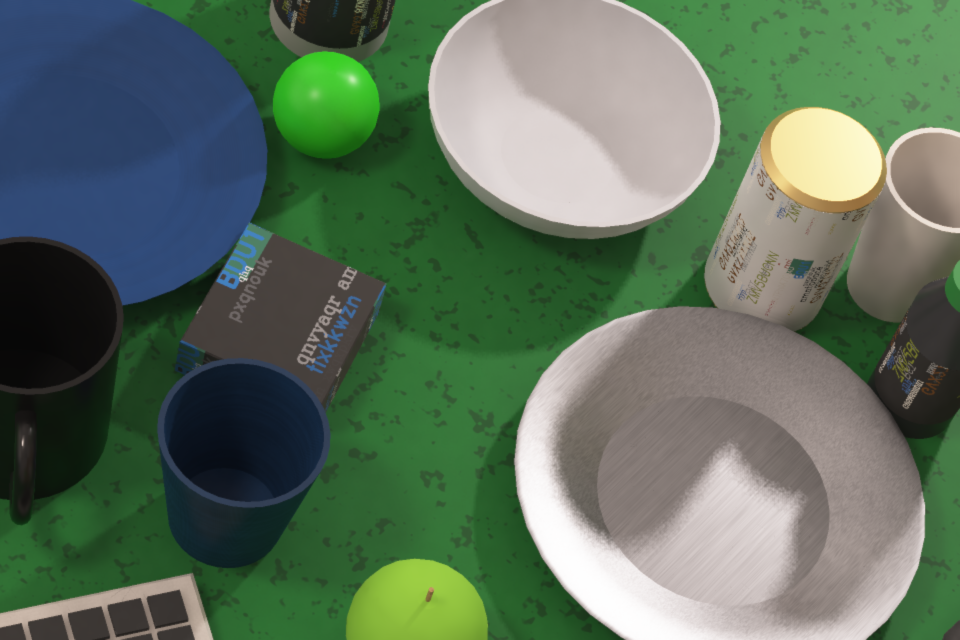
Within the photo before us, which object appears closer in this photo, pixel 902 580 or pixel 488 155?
pixel 902 580

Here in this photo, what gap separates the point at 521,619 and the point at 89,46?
0.396 m

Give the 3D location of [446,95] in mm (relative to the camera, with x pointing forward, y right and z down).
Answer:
(1474, -18, -121)

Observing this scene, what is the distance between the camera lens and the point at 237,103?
4.768 feet

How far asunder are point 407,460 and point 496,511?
52mm

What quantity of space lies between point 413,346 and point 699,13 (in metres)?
0.298

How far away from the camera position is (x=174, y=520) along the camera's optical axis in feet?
4.277

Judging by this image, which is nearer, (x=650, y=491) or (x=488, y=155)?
(x=650, y=491)

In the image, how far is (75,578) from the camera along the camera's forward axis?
1.305 m

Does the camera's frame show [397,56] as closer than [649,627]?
No

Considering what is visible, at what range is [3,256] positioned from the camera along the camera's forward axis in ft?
4.238

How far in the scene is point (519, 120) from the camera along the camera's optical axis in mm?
1503

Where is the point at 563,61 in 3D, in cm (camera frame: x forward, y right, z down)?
(151.7, 4.6, -14.4)

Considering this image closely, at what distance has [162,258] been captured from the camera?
1399 millimetres

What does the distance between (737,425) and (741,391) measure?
2.0 centimetres

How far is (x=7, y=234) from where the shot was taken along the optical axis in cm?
140.0

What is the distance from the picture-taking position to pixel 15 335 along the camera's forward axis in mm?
1353
